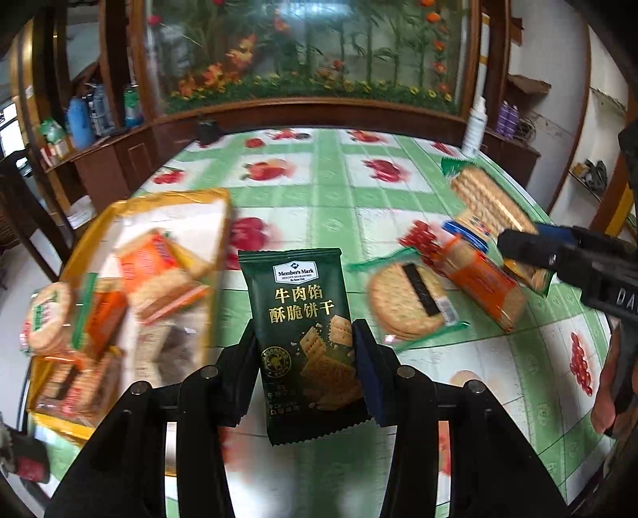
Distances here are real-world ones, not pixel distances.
Between the spot at (258, 124) and the spot at (444, 436), the distance is 1313 mm.
distance from the spot at (415, 420) to the spot at (258, 193) is roughly 332 mm
Between the spot at (258, 124) and the spot at (258, 193), the one lying at greater depth is the spot at (258, 124).
From the spot at (316, 357) to the spot at (132, 97) it is 1557 mm.
The spot at (415, 420) appears at a camera distance of 54 mm.
